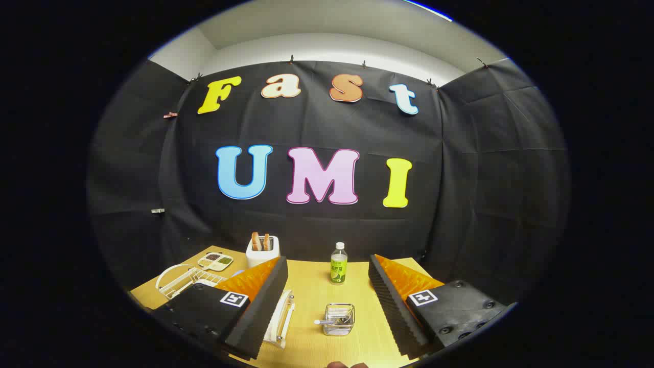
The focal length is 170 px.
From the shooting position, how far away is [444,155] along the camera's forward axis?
89.8cm

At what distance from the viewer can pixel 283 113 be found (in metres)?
0.764

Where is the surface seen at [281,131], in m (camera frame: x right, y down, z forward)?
(-0.252, -0.340, 0.767)

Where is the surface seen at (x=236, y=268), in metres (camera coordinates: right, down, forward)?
(-0.422, 0.395, 0.582)

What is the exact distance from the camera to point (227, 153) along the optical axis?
28.70 inches

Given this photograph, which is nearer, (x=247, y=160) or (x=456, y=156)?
(x=247, y=160)

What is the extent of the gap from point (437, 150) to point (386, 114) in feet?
1.377

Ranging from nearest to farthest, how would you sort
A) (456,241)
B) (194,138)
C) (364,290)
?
(364,290), (194,138), (456,241)

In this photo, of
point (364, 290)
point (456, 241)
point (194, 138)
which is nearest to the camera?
point (364, 290)

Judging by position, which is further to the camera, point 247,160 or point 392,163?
point 392,163

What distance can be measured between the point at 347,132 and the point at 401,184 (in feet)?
1.436

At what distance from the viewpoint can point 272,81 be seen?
0.751 m

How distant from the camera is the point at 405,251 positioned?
909 millimetres

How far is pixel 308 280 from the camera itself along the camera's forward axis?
585 mm

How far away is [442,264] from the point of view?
0.828 metres

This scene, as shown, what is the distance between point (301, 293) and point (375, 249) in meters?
0.524

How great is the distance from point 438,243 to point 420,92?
120.3cm

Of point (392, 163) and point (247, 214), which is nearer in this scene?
point (247, 214)

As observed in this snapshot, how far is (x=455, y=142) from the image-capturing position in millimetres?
830

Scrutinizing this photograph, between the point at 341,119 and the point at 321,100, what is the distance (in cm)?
17.2

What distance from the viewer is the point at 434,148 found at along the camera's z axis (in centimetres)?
88.7

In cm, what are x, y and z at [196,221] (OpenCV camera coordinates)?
(-79.3, 20.5, 73.5)

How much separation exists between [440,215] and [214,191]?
4.426ft
